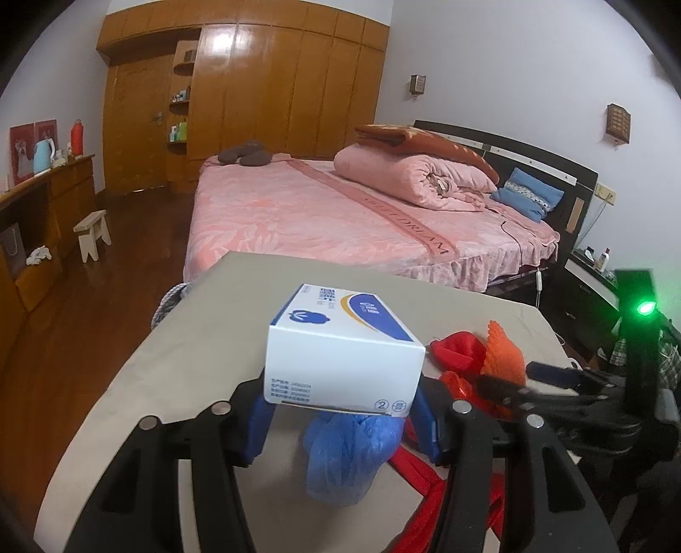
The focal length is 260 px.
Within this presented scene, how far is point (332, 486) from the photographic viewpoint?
120mm

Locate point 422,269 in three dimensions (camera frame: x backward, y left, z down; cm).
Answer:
(-70.8, -23.0, -5.7)

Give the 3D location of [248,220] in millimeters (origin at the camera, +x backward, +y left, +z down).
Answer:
(-647, 244, -183)

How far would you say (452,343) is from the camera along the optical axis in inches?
10.59

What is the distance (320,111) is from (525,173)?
2391 mm

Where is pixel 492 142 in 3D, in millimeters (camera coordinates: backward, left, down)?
(-1631, -1257, -1220)

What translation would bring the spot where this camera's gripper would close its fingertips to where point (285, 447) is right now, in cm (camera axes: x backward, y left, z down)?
(-3.8, 4.1, 8.4)

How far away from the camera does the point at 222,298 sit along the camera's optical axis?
30.0 cm

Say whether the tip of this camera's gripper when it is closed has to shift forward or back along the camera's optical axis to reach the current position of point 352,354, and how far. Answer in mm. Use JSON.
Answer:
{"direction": "back", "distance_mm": 45}

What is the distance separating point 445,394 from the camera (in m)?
0.086

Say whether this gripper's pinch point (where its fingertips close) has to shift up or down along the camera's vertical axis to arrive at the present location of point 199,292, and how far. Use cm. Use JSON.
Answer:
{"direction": "up", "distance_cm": 3.1}

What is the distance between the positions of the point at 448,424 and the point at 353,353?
0.134 feet

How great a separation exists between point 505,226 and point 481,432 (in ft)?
4.496

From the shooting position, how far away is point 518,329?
327mm

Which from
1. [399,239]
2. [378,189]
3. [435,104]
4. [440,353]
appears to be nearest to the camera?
[440,353]

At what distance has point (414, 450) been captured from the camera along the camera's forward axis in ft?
0.577

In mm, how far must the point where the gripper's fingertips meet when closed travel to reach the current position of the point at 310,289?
45

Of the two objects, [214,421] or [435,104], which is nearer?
[214,421]

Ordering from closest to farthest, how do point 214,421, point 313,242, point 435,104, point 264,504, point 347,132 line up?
point 214,421
point 264,504
point 313,242
point 435,104
point 347,132

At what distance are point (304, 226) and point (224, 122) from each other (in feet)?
8.390

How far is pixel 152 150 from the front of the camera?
227.1 centimetres

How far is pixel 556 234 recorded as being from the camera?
1.263 m

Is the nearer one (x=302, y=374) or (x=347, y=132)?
(x=302, y=374)

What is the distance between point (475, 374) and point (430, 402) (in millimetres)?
175

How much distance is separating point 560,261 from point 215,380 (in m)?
1.722

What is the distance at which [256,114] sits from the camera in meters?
2.327

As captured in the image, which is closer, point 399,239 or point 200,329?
point 200,329
